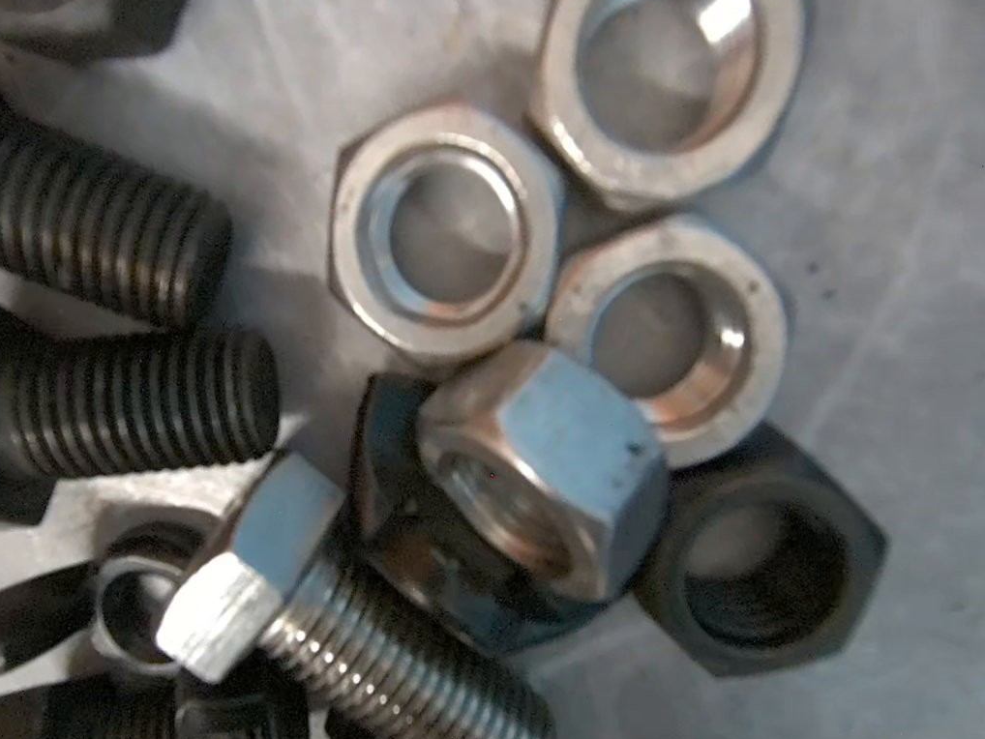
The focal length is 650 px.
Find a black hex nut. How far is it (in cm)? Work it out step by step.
Position in the image: (428, 551)
Opposite edges: (358, 419), (531, 645)
Size in the image = sqrt((531 - 358)^2 + (645 - 419)^2) = 285 px
True size: about 3.2 cm
Depth = focal length * true size / size in the image = 650 * 3.2 / 285 = 7.3 cm
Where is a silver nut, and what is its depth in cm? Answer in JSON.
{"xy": [537, 447], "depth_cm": 5.8}
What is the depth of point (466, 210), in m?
0.08
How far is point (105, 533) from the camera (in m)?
0.09
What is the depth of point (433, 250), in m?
0.08
